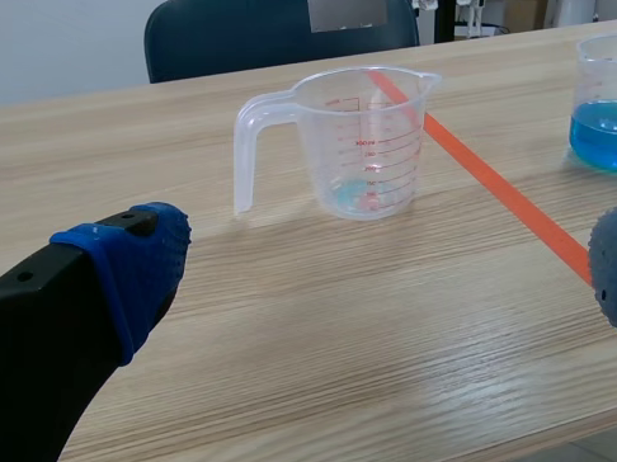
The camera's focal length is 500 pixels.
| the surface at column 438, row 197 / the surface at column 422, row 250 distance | 2.7 inches |
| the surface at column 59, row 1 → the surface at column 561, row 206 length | 62.8 inches |
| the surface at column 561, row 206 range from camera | 13.5 inches |
